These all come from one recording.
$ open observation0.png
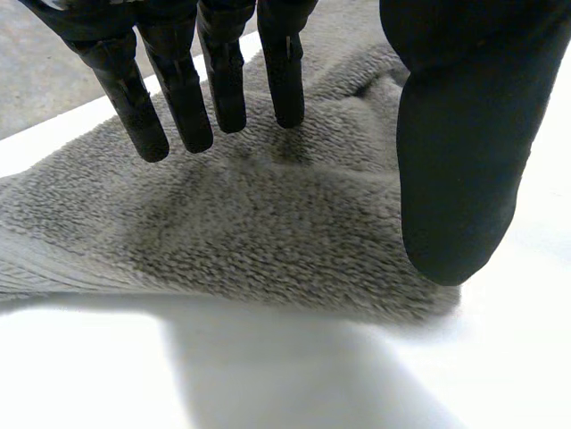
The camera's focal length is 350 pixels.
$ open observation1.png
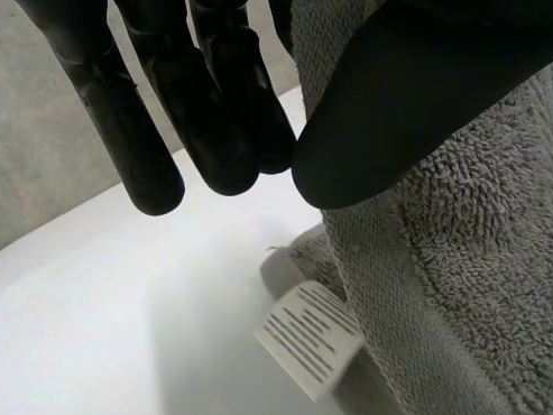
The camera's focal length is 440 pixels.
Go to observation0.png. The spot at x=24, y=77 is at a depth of 592 millimeters.
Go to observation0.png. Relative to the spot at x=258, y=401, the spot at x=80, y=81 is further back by 519 millimeters.
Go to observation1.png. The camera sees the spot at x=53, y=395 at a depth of 247 millimeters.
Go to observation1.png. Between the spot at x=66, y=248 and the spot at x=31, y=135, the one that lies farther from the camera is the spot at x=31, y=135.
